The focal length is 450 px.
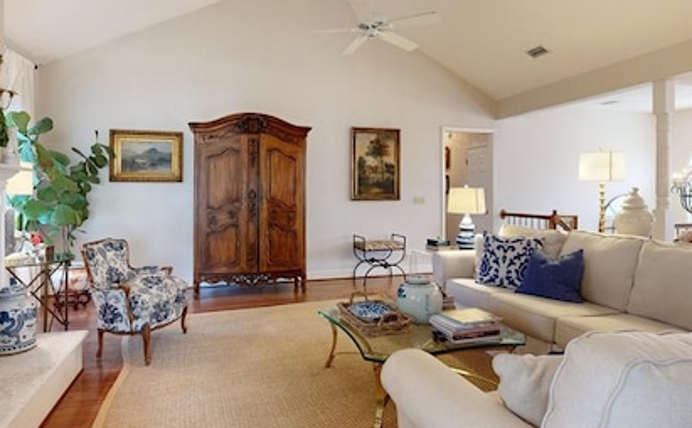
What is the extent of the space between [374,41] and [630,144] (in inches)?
196

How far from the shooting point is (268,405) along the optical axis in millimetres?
2538

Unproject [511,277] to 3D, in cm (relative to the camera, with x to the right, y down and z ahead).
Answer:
(123, 47, 350)

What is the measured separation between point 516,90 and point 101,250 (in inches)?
219

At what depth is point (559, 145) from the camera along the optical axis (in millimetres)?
7372

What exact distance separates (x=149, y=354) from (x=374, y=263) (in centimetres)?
351

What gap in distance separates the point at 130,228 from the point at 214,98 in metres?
1.85

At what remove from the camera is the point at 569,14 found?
4.53 meters

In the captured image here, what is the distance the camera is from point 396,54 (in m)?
6.21

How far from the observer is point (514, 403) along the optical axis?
1.12 m

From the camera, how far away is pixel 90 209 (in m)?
5.08

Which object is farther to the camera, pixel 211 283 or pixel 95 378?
pixel 211 283

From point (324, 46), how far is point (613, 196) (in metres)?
5.89

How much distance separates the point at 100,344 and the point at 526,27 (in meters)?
5.09

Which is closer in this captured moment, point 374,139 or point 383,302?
point 383,302

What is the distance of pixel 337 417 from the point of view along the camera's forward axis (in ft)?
7.94

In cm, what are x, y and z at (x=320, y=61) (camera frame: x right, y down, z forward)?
(-34, -200, 583)

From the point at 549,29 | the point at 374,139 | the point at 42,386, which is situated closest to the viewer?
the point at 42,386

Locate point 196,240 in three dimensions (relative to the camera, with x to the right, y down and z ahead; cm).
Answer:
(-161, 27, 480)

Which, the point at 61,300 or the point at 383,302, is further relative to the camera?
the point at 61,300

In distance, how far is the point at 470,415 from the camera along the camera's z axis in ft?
3.68

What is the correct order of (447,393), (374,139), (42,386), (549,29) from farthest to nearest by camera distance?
(374,139) → (549,29) → (42,386) → (447,393)

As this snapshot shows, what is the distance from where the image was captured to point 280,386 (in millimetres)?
2766
